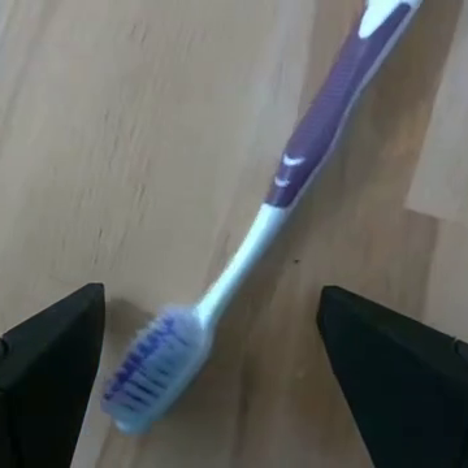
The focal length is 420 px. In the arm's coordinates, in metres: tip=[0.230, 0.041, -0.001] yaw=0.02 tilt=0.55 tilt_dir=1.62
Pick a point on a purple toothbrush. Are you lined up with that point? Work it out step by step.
Purple toothbrush: at (278, 195)
Where the gripper would land: (214, 310)
Error right in the image ~ 0.016 m
Error up in the image ~ 0.028 m
Image right, in the arm's axes = (cos(yaw), sin(yaw)) = (cos(0.02), sin(0.02)) = (1.000, 0.020)
Image up, in the arm's axes = (-sin(yaw), cos(yaw)) = (-0.020, 1.000)
Move = error right * image right + error up * image up = 0.016 * (1.000, 0.020) + 0.028 * (-0.020, 1.000) = (0.015, 0.028) m
New position = tip + move = (0.230, 0.041) + (0.015, 0.028) = (0.245, 0.069) m
Length of the move = sqrt(0.015**2 + 0.028**2) = 0.032 m
Lined up (within 0.02 m)? 0.032 >= 0.02, so no
